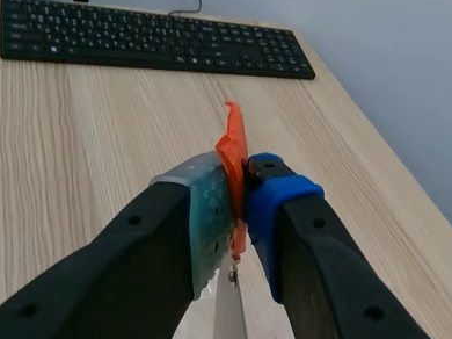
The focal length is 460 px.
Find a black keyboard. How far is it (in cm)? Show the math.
Pixel: (155, 35)
Endpoints: (1, 27), (300, 48)
Apparent span = sqrt((300 - 1)**2 + (48 - 27)**2) = 300 px
Real span ~ 40.7 cm
Depth = focal length * real span / apparent span = 460 * 40.7 / 300 = 62.4 cm
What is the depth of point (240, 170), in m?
0.123
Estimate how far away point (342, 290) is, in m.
0.071
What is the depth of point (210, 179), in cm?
11.2
